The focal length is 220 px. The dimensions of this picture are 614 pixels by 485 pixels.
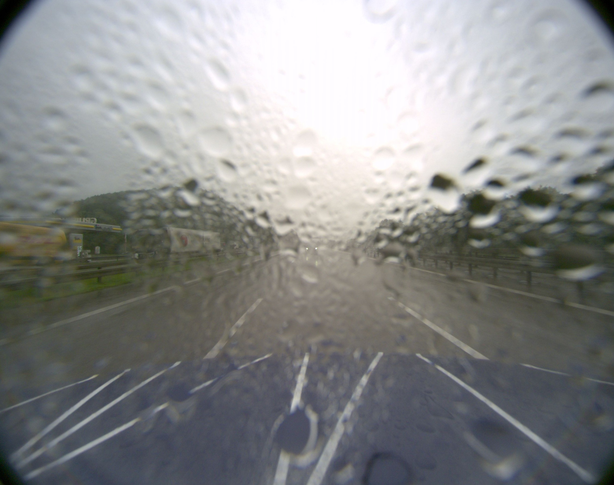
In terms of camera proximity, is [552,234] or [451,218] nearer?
[552,234]

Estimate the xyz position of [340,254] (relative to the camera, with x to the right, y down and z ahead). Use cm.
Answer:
(42, 13, 287)

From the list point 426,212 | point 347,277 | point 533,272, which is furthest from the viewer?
point 426,212

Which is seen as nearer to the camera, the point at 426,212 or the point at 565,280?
the point at 565,280

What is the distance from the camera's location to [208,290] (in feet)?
26.7

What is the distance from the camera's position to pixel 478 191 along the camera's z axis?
4114 centimetres

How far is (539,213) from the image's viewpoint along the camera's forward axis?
34.5 metres

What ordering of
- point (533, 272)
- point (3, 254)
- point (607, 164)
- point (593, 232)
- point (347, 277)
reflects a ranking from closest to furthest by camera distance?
point (533, 272) < point (347, 277) < point (3, 254) < point (593, 232) < point (607, 164)

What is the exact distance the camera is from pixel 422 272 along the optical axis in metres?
11.1

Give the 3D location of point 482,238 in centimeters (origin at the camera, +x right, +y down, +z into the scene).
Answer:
(3019, -117, 3726)

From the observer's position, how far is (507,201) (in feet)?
122

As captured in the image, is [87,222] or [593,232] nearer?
[593,232]

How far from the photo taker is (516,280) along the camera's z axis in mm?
8405

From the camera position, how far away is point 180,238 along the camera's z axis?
26.5m

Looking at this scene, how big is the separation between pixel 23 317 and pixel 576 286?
48.9ft

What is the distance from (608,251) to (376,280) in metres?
29.6

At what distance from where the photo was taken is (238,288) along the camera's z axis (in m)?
8.46

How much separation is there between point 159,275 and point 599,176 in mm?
46989

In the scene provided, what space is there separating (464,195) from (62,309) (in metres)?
56.3

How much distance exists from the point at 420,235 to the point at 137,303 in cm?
6355

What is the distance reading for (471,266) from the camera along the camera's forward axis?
936 cm

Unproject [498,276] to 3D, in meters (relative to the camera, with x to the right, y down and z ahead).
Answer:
(7.60, 1.28, 8.63)

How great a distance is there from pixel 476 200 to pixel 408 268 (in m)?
38.9
